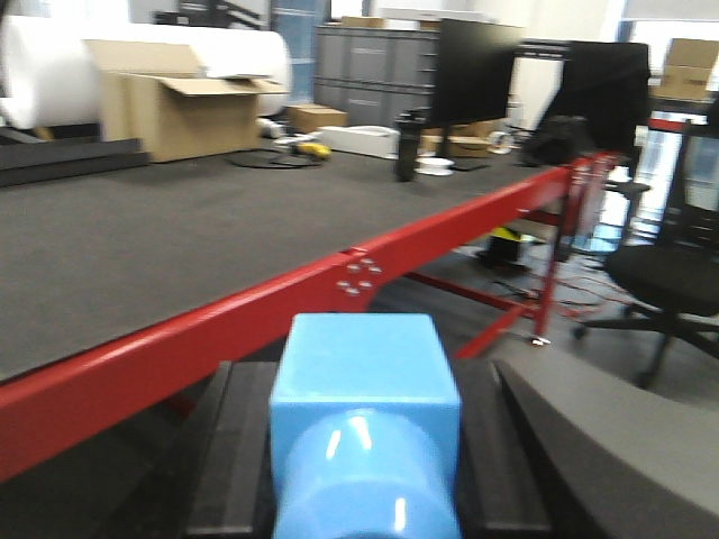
(1) What's the camera depth reading for the spot at pixel <165, 30>? I need it in m.
Solution: 1.79
(2) Please compare the spot at pixel <402, 346> and the spot at pixel <282, 189> and say which is nearer to the camera.
Solution: spot at pixel <402, 346>
(3) What's the as-the-crow-flies distance from the spot at pixel <109, 197> to the spot at pixel <471, 155>? I need it in m.
Solution: 1.24
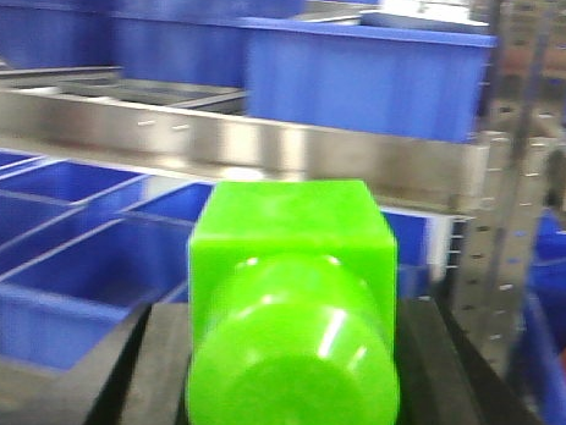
(4) What's the camera depth reading for the spot at pixel <553, 171>? I need it in m.
Solution: 0.92
(5) Please compare the spot at pixel <319, 323> and the spot at pixel <44, 55> and say which is nearer to the camera.
Solution: spot at pixel <319, 323>
(6) What's the as-the-crow-flies distance from the spot at pixel <33, 337> to the spot at pixel <525, 145>? I need it in m.
Solution: 0.96
